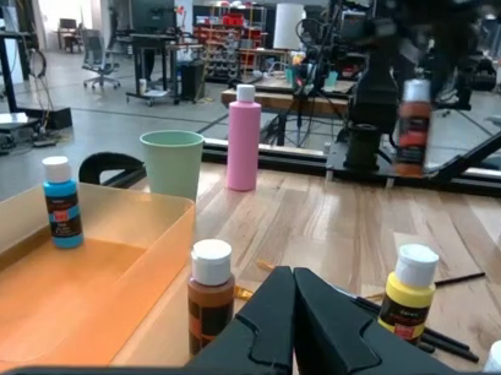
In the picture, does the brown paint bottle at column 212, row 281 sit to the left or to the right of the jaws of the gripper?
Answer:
Left.
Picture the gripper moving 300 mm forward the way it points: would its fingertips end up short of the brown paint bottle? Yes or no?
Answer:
No.
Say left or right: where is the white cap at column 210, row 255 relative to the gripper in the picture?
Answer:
Left.
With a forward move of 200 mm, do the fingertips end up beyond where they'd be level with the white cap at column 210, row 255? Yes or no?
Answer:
Yes.
